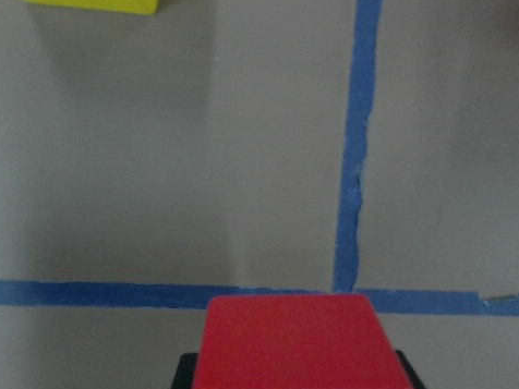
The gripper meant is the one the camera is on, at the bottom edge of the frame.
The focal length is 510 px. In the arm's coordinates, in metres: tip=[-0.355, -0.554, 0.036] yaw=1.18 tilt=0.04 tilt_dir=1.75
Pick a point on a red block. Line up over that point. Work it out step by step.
Red block: at (299, 378)
Spot straight below the gripper: (278, 331)
Offset right in the image: about -0.002 m
Offset up in the image: about 0.020 m (measured parallel to the ground, though from here the point appears below the landing spot)
Image right, in the arm's axes = (cos(yaw), sin(yaw)) = (cos(1.18), sin(1.18)) = (0.381, 0.925)
Image up, in the arm's axes = (-sin(yaw), cos(yaw)) = (-0.925, 0.381)
Move = offset right * image right + offset up * image up = -0.002 * (0.381, 0.925) + 0.020 * (-0.925, 0.381) = (-0.019, 0.006) m
Goal = tip + move = (-0.355, -0.554) + (-0.019, 0.006) = (-0.374, -0.548) m
Length of the move = sqrt((-0.019)^2 + 0.006^2) = 0.01992 m
Lined up before the move (within 0.02 m)? 0.01992 < 0.02, so yes
